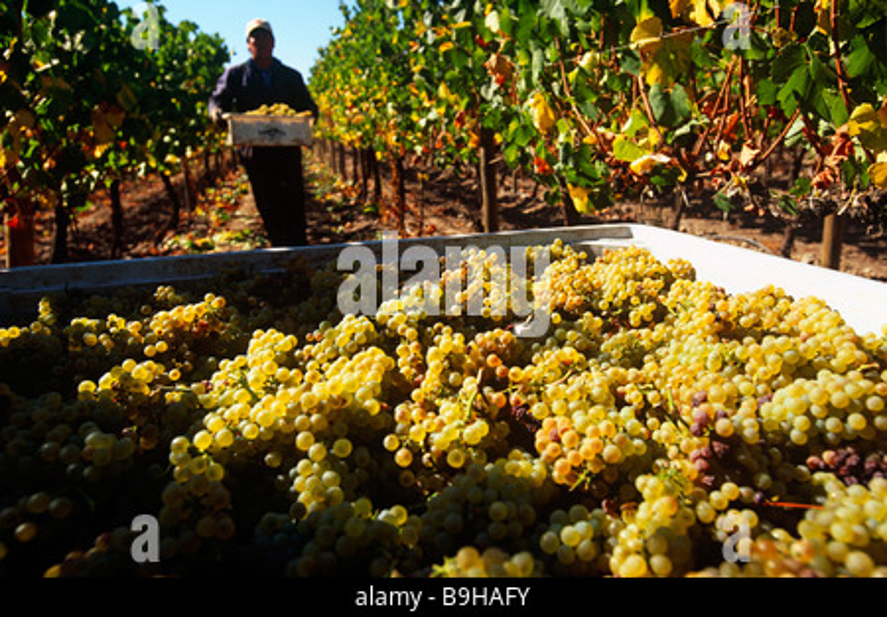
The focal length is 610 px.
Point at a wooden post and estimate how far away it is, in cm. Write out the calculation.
Position in the image: (489, 182)
Edge pixels: (487, 129), (489, 231)
Apparent size = √((489 - 487)² + (231 - 129)²) = 102 px
Physical size ≈ 60.0 cm
Depth = focal length × physical size / apparent size = 610 × 60.0 / 102 = 358.8 cm
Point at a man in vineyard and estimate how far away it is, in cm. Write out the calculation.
Position in the image: (269, 160)
Edge pixels: (251, 22), (288, 245)
Apparent size = √((288 - 251)² + (245 - 22)²) = 226 px
Physical size ≈ 132.8 cm
Depth = focal length × physical size / apparent size = 610 × 132.8 / 226 = 358.4 cm
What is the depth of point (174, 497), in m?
1.169
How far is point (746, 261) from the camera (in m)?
1.862
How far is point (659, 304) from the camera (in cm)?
181.3
